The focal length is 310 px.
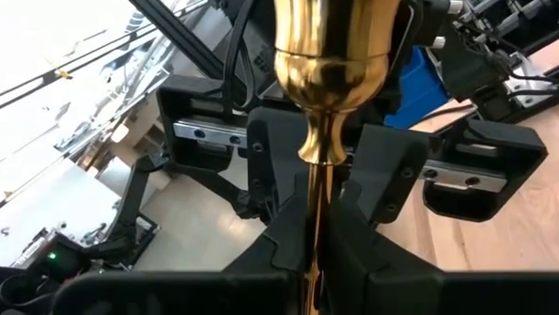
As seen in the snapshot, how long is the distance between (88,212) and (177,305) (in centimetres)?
504.3

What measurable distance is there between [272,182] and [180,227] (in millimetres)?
5291

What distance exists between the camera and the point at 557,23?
1774mm

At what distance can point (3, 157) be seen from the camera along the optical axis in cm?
345.0

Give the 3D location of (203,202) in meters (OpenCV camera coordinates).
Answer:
(-1.262, 0.749, 5.064)

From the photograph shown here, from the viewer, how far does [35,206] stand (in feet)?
12.60

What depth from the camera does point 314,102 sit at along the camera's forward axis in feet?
0.26

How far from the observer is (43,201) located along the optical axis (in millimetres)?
3916

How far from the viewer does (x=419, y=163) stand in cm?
13.4

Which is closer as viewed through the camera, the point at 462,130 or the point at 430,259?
the point at 462,130

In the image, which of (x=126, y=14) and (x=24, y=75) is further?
(x=126, y=14)

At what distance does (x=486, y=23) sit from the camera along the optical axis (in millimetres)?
1883

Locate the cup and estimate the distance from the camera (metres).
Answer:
(333, 42), 0.071 metres

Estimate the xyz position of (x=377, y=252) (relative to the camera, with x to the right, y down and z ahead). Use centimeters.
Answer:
(2.1, 2.0, 6.6)

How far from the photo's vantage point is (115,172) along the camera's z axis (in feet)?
15.54

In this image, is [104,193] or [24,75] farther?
[104,193]

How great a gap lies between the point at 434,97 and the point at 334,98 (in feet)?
7.83

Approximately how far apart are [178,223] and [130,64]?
264.8 cm
